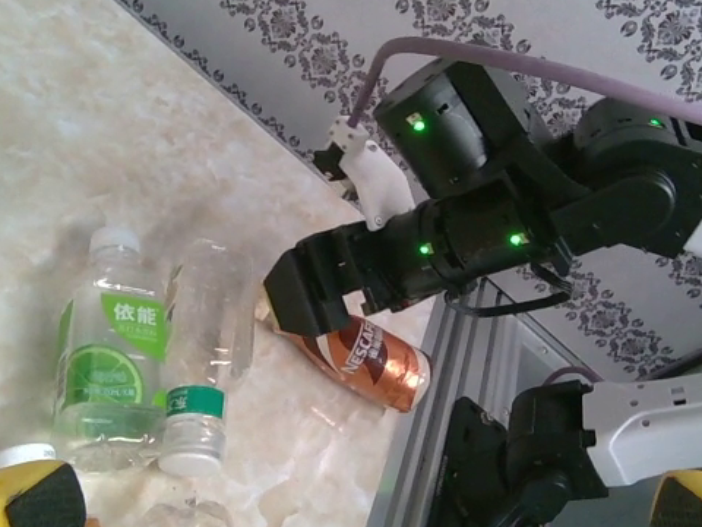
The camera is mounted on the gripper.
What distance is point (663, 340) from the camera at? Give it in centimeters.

about 72.7 centimeters

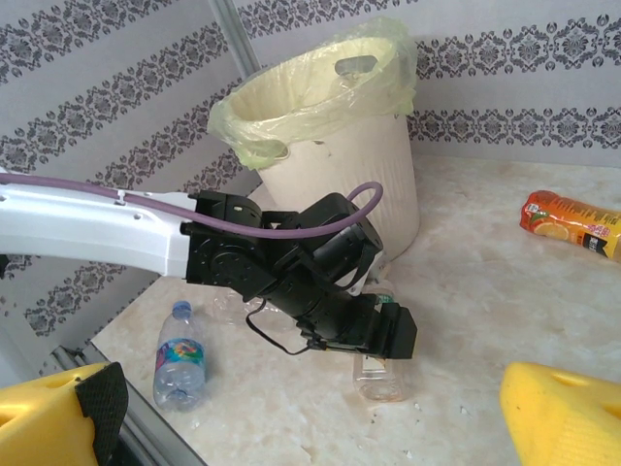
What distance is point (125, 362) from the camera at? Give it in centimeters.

about 67.3 centimeters

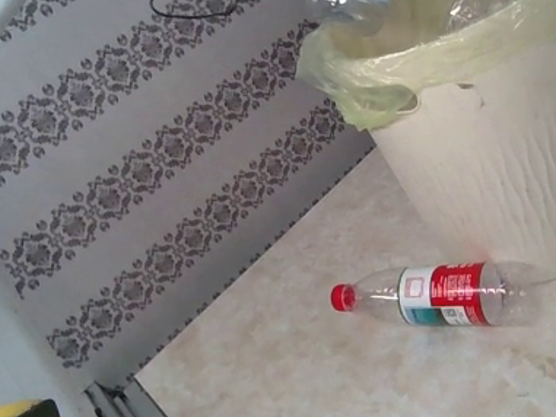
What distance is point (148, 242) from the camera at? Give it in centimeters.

about 88.3 centimeters

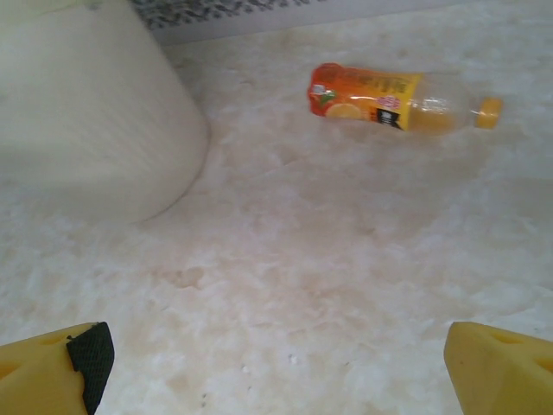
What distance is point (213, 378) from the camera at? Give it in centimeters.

about 35.1 centimeters

